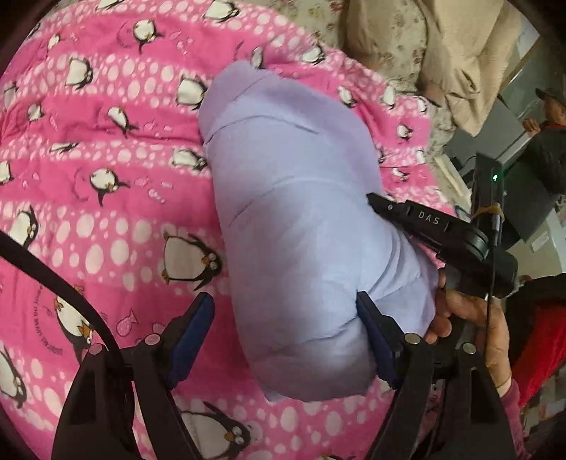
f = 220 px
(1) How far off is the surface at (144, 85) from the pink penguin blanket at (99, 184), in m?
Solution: about 0.146 metres
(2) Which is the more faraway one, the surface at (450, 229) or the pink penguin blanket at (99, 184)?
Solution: the pink penguin blanket at (99, 184)
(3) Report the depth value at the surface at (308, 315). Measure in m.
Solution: about 0.087 metres
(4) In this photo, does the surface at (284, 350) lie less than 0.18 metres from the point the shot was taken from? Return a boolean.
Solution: true
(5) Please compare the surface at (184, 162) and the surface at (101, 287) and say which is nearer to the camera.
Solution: the surface at (101, 287)
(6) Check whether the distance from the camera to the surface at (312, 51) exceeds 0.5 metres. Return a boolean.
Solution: false
